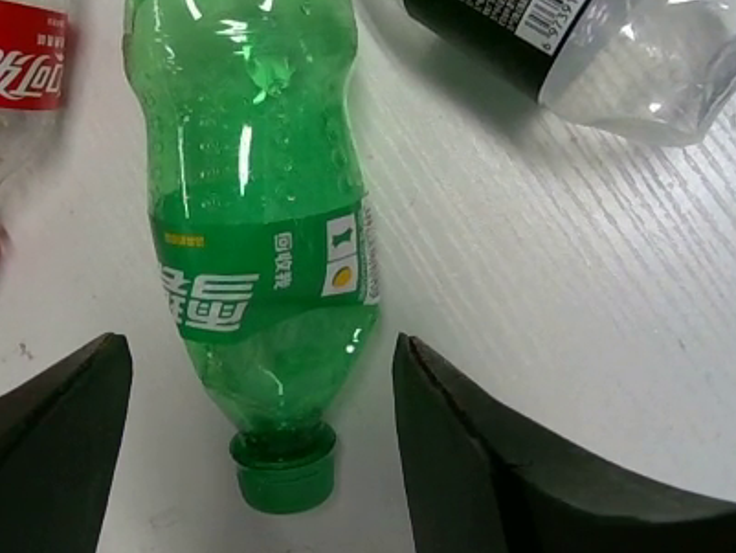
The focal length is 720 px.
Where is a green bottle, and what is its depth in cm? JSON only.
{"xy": [239, 43], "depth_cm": 17.0}
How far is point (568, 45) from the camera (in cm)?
15.6
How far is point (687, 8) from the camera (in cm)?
14.7
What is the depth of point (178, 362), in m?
0.25
